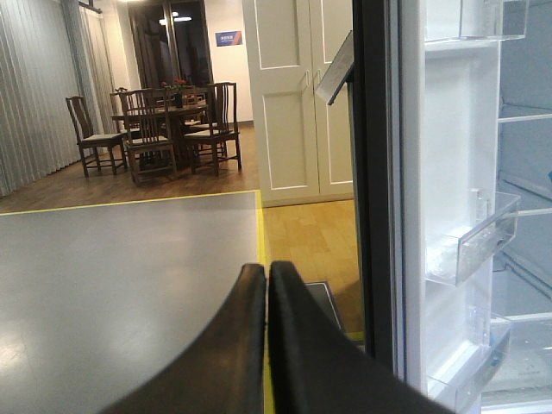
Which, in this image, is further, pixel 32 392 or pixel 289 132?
pixel 289 132

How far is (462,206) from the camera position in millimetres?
846

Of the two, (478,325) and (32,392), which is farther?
(32,392)

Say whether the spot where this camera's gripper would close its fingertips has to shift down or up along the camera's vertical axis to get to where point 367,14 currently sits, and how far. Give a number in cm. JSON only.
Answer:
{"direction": "up", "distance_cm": 28.0}

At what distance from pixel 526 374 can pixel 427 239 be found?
2.495ft

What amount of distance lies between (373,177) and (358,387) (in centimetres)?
64.3

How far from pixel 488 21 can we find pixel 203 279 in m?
1.916

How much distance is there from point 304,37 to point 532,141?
2295 millimetres

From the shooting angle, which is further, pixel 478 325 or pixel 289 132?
pixel 289 132

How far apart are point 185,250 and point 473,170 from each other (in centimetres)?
219.5

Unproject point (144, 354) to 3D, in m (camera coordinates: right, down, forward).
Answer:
(-0.490, 0.677, 1.735)

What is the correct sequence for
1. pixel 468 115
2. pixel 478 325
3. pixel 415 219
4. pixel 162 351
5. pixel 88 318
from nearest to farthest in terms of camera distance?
pixel 415 219 → pixel 468 115 → pixel 478 325 → pixel 162 351 → pixel 88 318

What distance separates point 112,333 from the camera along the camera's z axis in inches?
75.49

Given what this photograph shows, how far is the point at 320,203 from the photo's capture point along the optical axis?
3.557 m

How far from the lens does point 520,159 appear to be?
134.2 centimetres

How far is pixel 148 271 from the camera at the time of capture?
2522 mm

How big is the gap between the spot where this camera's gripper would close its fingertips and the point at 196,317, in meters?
1.950

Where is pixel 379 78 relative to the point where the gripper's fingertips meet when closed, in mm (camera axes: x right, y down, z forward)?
(170, -193, 521)

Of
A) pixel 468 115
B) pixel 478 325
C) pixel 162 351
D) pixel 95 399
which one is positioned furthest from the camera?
pixel 162 351

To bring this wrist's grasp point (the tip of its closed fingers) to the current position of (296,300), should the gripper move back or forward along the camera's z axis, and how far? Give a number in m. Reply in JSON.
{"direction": "back", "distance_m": 0.025}

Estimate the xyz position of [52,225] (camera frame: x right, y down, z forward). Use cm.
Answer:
(-180.6, 33.0, 363.9)

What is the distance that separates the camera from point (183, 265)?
2.557m

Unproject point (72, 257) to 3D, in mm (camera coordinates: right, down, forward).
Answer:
(-1290, 474, 2875)

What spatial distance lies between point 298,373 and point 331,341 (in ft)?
0.044

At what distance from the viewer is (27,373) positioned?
169.5 cm

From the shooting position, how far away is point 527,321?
1.130m

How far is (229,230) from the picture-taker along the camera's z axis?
3058mm
